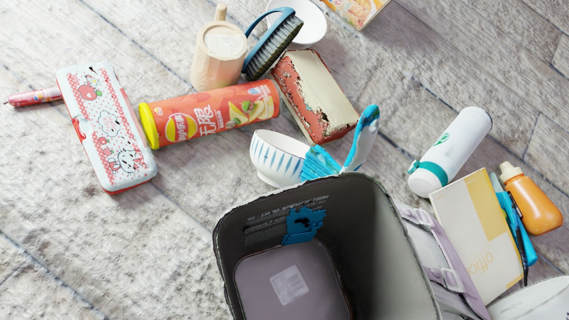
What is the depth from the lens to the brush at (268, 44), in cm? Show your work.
Edges: (294, 10), (241, 73)
True span parallel to the image plane ≈ 14.2 cm
Span in pixels = √((294 − 241)² + (73 − 10)²) = 82 px
Focal length ≈ 410 px
Depth = focal length × true span ÷ span in pixels = 410 × 14.2 ÷ 82 = 71.0 cm
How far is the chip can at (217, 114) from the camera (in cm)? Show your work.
Edges: (142, 126), (280, 99)
True span parallel to the image plane ≈ 22.3 cm
Span in pixels = √((280 − 142)² + (126 − 99)²) = 141 px
Depth = focal length × true span ÷ span in pixels = 410 × 22.3 ÷ 141 = 64.8 cm
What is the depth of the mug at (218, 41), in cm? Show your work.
Edges: (222, 2), (204, 91)
True span parallel to the image plane ≈ 15.1 cm
Span in pixels = √((222 − 204)² + (91 − 2)²) = 91 px
Depth = focal length × true span ÷ span in pixels = 410 × 15.1 ÷ 91 = 68.0 cm
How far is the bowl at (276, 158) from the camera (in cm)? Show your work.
Edges: (249, 149), (303, 164)
True span parallel to the image plane ≈ 8.8 cm
Span in pixels = √((303 − 249)² + (164 − 149)²) = 56 px
Depth = focal length × true span ÷ span in pixels = 410 × 8.8 ÷ 56 = 64.4 cm
